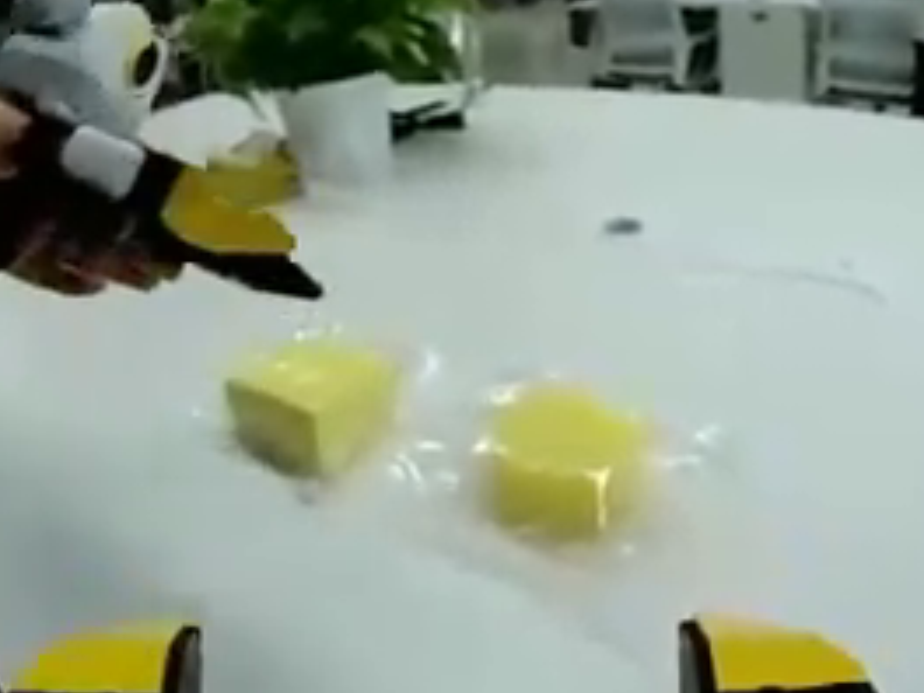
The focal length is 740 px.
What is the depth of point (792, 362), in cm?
42.8
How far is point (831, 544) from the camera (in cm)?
29.2
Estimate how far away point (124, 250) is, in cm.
31.7
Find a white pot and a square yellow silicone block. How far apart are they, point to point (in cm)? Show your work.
White pot: at (334, 124), depth ≈ 90.2 cm
Square yellow silicone block: at (309, 404), depth ≈ 39.8 cm
Difference in the image plane ≈ 28.9 cm
Depth difference = 90.2 − 39.8 = 50.4 cm
Distance = √(difference in the image plane² + depth difference²) = √(28.9² + 50.4²) = 58.1 cm
